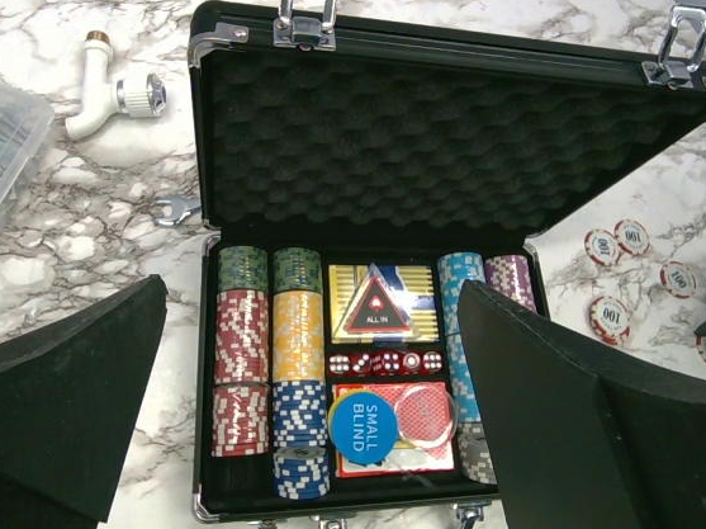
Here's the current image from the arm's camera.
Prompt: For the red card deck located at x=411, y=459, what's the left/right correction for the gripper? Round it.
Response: right: 7 centimetres

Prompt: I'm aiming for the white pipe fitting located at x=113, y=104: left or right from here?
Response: left

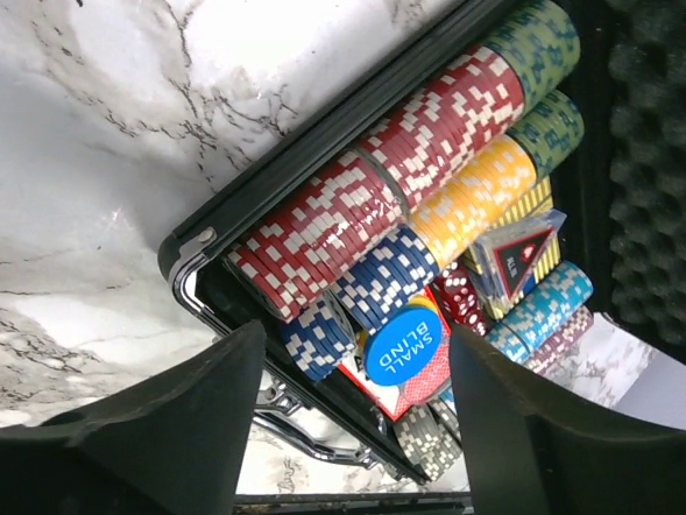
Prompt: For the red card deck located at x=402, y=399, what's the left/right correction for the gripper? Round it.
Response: right: 2 centimetres

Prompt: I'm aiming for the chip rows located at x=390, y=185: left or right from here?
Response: right

